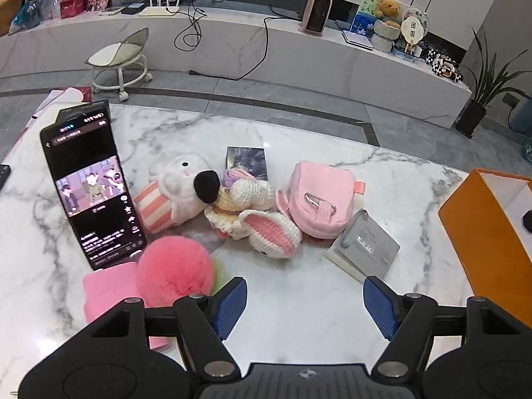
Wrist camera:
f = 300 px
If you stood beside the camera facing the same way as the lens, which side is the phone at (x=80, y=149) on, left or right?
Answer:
Left.
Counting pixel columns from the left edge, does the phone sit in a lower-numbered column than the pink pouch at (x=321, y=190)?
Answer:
Yes.
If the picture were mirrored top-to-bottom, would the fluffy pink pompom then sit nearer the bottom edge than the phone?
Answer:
No.
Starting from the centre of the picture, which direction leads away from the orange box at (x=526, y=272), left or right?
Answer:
Left.
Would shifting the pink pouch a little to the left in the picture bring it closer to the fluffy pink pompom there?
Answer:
Yes.
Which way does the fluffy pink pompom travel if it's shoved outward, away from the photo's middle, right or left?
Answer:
Left.
